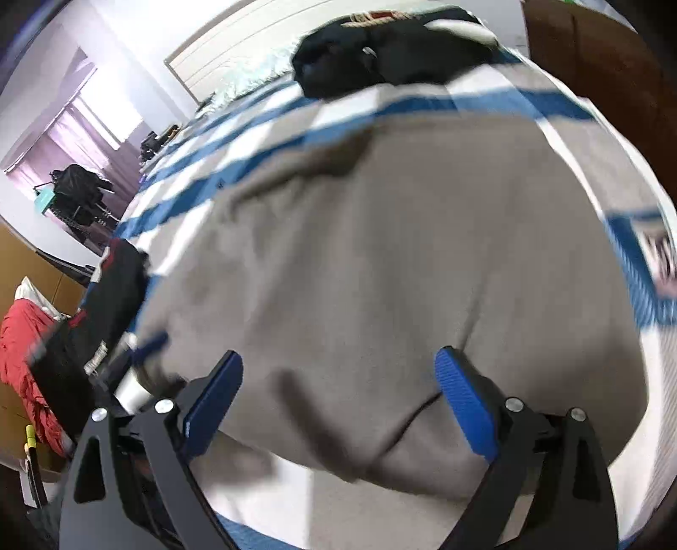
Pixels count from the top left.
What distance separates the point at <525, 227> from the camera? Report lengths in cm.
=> 14.8 centimeters
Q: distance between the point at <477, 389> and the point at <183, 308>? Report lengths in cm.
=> 27.7 centimeters
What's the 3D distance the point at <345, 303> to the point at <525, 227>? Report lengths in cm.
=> 14.4 centimeters
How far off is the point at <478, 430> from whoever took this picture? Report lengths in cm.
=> 6.7 centimeters
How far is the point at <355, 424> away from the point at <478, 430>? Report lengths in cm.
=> 9.2 centimeters
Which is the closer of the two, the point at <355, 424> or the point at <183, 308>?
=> the point at <355, 424>
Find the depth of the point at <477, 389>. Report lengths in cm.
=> 7.7 centimeters
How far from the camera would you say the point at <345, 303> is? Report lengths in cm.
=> 18.6 centimeters
